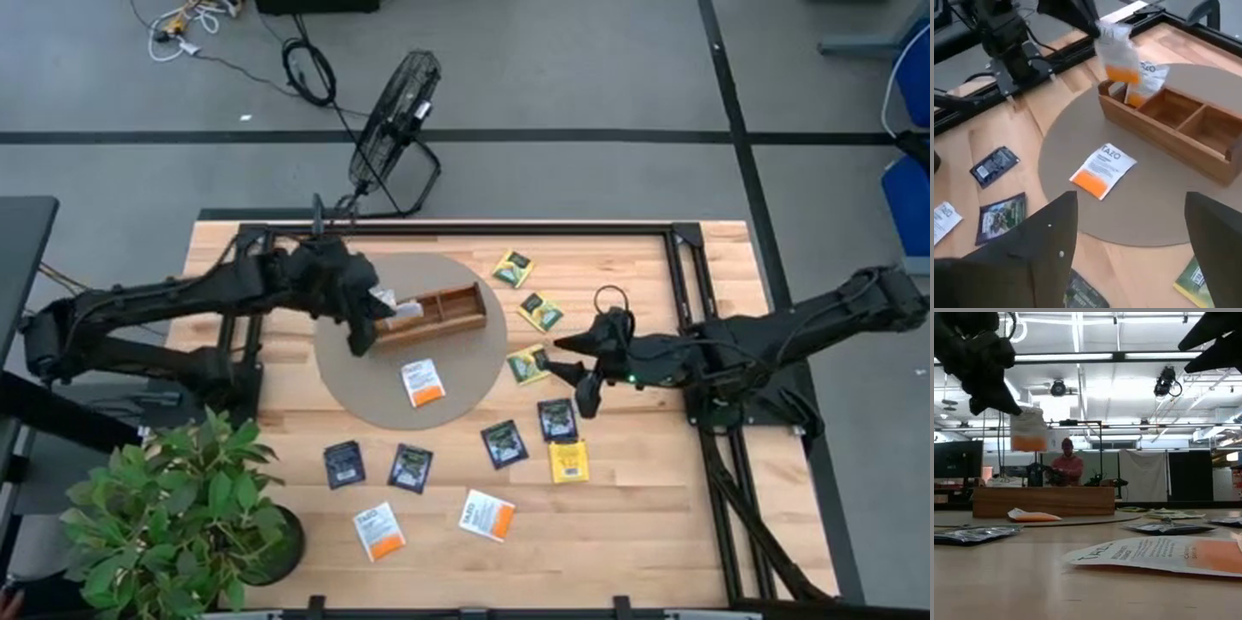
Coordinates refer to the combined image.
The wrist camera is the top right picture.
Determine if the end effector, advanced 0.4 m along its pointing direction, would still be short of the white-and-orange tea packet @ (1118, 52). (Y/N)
N.

